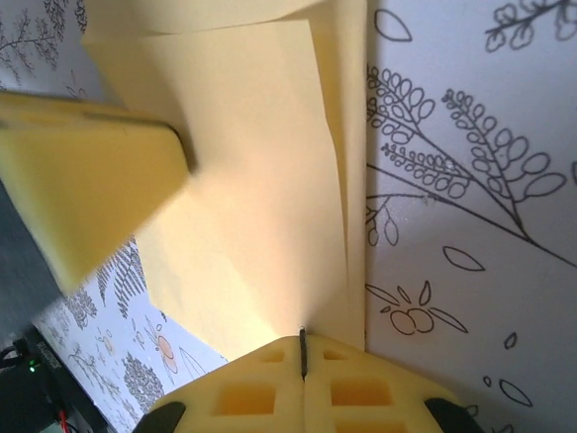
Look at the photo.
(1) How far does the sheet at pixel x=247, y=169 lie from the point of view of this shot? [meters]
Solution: 0.086 m
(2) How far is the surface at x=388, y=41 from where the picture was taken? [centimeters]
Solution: 5.6 cm
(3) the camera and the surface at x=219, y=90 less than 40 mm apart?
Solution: no
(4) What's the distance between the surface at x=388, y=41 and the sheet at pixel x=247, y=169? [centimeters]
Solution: 4.1 cm
